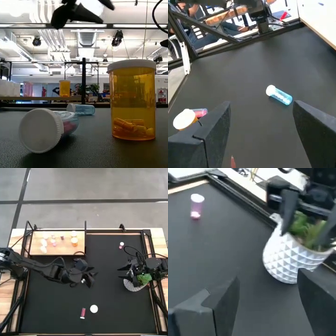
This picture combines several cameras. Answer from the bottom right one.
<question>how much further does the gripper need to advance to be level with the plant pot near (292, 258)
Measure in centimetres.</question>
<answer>To be level with the plant pot near (292, 258), the gripper must still advance 21.6 centimetres.</answer>
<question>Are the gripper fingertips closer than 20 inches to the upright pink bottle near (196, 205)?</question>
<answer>yep</answer>
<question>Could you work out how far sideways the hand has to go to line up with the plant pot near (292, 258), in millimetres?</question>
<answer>The left/right displacement of the plant pot near (292, 258) relative to the tool tip is 69 millimetres right.</answer>
